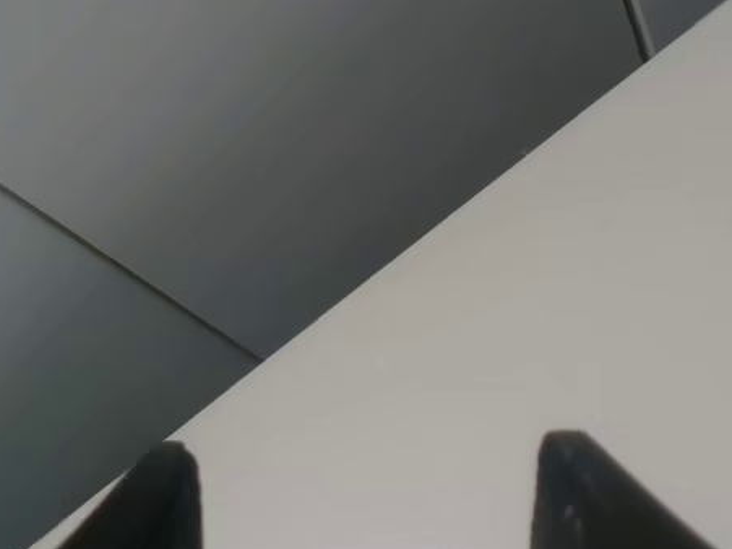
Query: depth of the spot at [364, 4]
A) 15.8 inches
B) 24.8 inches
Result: B)
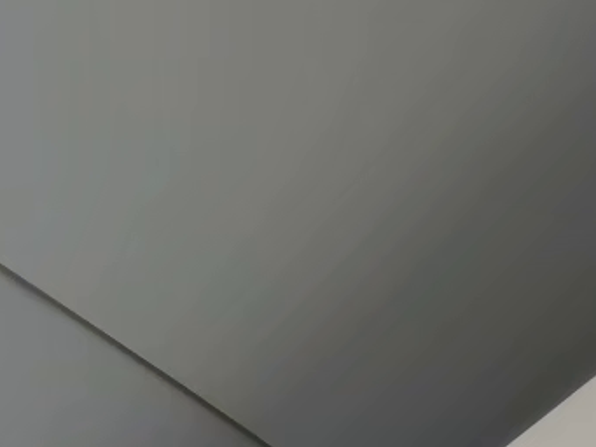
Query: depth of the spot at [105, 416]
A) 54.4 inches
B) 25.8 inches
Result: B)
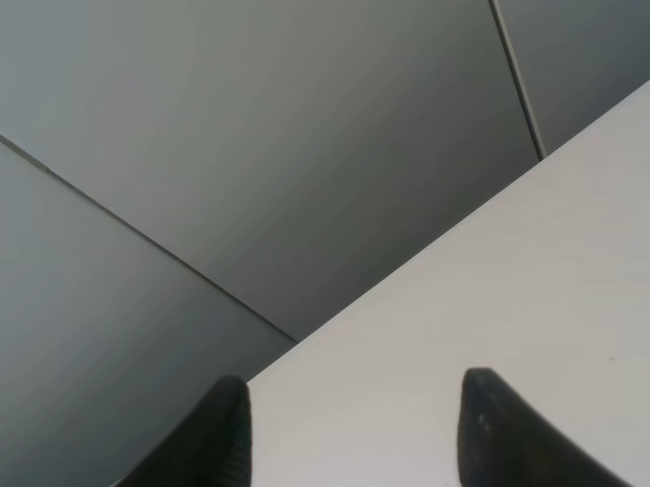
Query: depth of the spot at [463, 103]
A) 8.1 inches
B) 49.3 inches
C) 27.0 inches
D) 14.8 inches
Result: C)
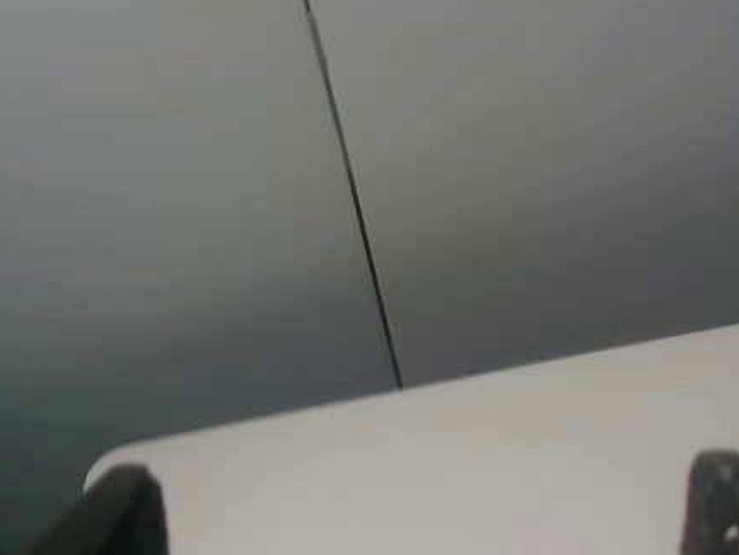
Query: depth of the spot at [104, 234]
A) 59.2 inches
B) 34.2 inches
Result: B)
